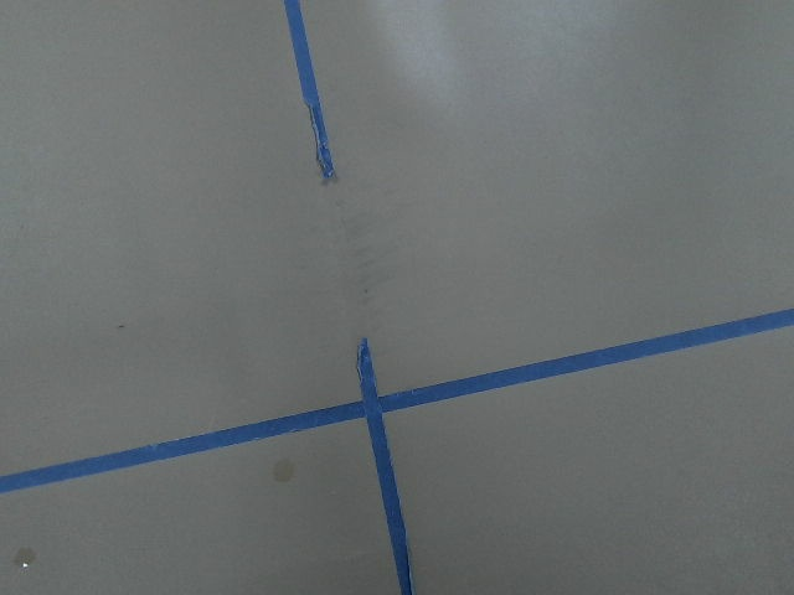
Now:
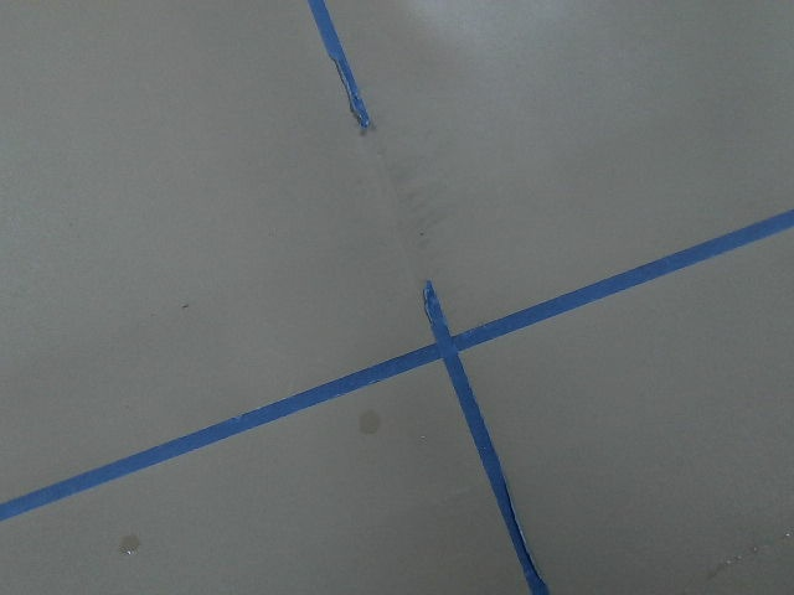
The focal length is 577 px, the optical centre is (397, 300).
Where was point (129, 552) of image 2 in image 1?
[24, 564]
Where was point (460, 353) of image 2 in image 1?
[384, 415]
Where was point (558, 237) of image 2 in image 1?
[498, 314]
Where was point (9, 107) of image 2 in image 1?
out of view
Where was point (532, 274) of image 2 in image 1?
[467, 347]
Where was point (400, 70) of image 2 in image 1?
[370, 126]
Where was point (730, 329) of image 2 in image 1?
[650, 430]
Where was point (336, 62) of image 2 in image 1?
[310, 109]
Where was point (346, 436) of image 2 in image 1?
[258, 481]
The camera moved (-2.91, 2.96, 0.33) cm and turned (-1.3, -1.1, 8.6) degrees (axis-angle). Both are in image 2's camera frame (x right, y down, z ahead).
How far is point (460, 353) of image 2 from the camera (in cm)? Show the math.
In image 1: (384, 415)
Lens distortion: small
Without the rotation = (384, 415) rotated by (1.3, 1.1, -8.6) degrees = (411, 401)
Disparity in x = 411 - 460 = -49 px
Pixels from centre = 411 - 397 = 14 px
Depth = (focal length × move right - pixels from centre × move ahead) / disparity = (577 × (-2.91) - 14 × 0.33) / (-49) = (-1679.07 - 4.62) / (-49) = -1683.69 / (-49) = 34.4 cm
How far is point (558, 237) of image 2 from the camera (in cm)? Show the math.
In image 1: (498, 314)
Lens distortion: small
Without the rotation = (498, 314) rotated by (1.3, 1.1, -8.6) degrees = (509, 285)
Disparity in x = 509 - 558 = -49 px
Pixels from centre = 509 - 397 = 112 px
Depth = (focal length × move right - pixels from centre × move ahead) / disparity = (577 × (-2.91) - 112 × 0.33) / (-49) = (-1679.07 - 36.96) / (-49) = -1716.03 / (-49) = 35.0 cm
